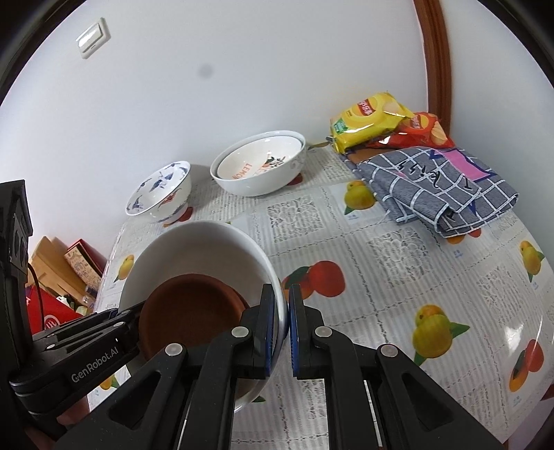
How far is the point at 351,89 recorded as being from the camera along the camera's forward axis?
41.2 centimetres

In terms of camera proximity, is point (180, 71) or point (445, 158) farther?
point (180, 71)

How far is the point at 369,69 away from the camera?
1.219ft

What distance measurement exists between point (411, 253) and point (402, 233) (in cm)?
3.4

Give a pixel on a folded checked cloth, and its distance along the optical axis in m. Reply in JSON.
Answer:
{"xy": [440, 187], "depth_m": 0.269}

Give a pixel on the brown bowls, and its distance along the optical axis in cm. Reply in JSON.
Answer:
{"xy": [189, 308], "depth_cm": 12.4}

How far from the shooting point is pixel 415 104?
0.440 metres

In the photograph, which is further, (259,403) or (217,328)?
(259,403)

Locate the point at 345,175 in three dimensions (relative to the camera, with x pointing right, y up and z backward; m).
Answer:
(0.122, 0.117, -0.387)

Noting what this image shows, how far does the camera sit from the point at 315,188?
0.377 meters

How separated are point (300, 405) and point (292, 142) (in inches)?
17.65

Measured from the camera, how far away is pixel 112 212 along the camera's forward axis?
1.709 feet

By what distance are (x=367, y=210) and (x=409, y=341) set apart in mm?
206

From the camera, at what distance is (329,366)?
0.062 metres

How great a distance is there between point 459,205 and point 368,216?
0.152 metres

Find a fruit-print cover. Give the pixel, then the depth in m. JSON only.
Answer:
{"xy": [381, 277], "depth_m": 0.240}

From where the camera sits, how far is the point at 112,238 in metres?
0.588

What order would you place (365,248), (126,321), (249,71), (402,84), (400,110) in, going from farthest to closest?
(402,84), (249,71), (400,110), (365,248), (126,321)

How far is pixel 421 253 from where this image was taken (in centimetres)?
24.1

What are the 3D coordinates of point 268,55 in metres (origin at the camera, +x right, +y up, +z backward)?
(-0.027, 0.389, -0.337)
